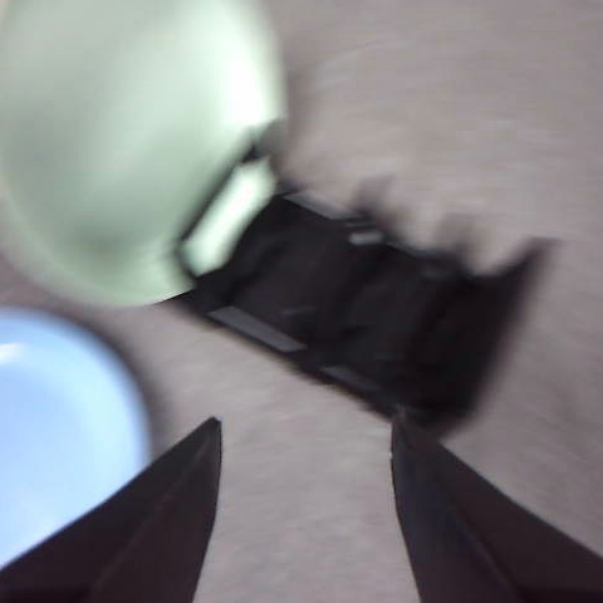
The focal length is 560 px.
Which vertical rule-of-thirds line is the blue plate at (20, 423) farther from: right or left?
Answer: right
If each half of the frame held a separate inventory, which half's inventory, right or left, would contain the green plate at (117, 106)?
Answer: left
